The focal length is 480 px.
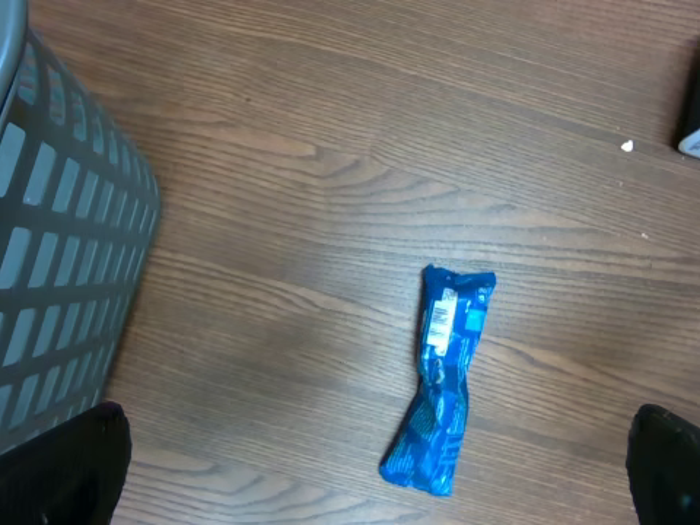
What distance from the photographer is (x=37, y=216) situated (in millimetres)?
208

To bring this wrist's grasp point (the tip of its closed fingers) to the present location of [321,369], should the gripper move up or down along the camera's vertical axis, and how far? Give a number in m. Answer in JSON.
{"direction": "down", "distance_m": 0.058}

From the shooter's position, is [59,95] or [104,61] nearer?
[59,95]

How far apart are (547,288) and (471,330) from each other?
0.091m

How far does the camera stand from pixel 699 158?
1.402 feet

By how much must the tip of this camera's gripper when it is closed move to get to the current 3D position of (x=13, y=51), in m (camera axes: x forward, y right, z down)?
(0.047, -0.102, -0.096)

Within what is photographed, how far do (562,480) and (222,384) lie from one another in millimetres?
311

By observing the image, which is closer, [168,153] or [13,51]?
[13,51]

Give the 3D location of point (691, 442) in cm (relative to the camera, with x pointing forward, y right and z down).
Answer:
(7.0, 5.3, 2.8)

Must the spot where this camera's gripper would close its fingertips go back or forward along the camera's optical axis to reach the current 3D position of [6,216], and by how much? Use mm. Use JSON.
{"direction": "forward", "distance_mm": 91}

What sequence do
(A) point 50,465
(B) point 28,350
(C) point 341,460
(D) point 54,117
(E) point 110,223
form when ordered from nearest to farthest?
(A) point 50,465 < (D) point 54,117 < (B) point 28,350 < (E) point 110,223 < (C) point 341,460

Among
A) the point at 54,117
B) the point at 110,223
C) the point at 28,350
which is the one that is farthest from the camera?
the point at 110,223

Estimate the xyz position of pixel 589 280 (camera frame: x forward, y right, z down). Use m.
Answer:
(0.420, 0.219, 0.017)

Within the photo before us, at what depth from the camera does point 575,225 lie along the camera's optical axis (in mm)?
422

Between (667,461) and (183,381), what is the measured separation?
0.388 metres

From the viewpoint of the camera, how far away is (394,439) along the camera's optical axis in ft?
1.338

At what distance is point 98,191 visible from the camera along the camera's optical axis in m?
0.261

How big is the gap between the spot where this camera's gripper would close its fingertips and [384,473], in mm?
334

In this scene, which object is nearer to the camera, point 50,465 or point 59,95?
point 50,465

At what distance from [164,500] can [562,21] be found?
1.818 ft

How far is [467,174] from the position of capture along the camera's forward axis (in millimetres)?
422

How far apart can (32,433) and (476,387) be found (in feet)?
1.055

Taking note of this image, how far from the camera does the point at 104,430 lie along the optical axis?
9.0 cm

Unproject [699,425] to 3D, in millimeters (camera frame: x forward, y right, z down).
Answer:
(416, 322, 150)

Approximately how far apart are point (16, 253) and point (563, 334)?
0.401 m

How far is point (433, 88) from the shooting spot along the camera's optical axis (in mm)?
425

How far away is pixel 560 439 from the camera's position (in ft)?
1.351
